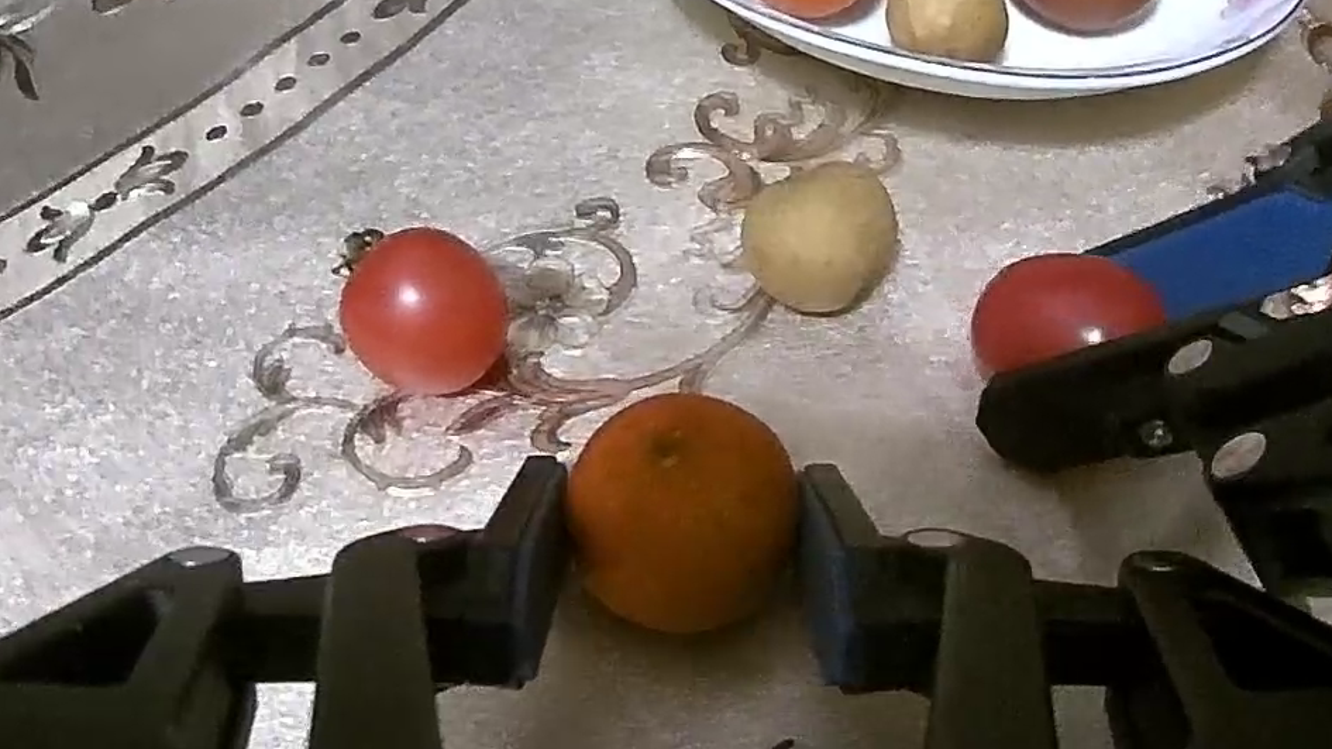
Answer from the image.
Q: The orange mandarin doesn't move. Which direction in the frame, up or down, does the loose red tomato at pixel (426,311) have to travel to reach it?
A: Down
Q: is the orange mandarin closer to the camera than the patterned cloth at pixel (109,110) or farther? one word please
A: Closer
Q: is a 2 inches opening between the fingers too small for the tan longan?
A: No
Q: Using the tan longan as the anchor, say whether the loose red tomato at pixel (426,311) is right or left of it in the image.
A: Left
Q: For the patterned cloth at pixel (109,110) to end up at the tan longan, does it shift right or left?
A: Right
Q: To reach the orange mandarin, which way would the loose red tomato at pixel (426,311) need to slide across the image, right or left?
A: Right
